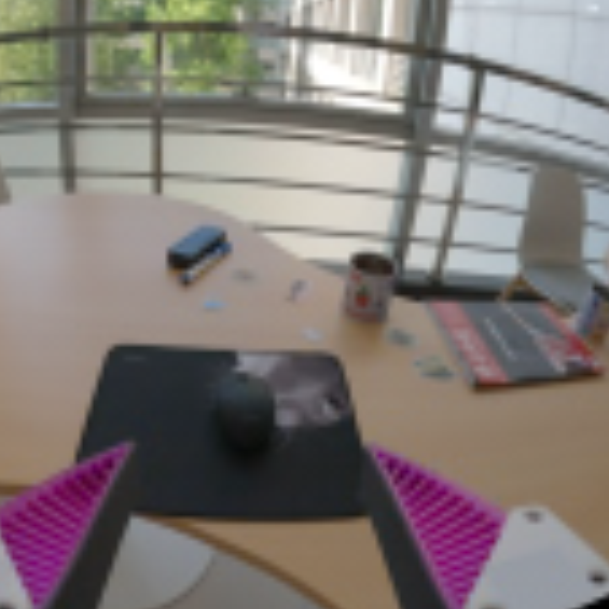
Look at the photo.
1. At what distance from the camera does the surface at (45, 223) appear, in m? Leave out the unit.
0.854
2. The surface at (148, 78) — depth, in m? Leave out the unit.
1.693
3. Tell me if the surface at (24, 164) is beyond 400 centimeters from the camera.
no
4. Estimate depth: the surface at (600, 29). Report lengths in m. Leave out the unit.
1.818
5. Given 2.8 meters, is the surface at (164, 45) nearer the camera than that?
yes
